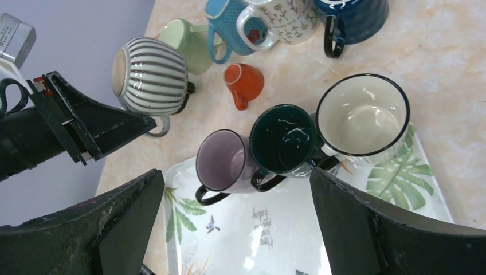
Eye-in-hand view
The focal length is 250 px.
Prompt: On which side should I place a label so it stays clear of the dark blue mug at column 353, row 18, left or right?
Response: left

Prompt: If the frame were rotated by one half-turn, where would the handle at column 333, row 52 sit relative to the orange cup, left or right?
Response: left

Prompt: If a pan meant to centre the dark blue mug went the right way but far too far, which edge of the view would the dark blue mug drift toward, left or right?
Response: left

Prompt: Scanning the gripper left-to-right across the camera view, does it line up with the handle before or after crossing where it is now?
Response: after

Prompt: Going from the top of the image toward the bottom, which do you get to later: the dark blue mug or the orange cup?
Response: the orange cup

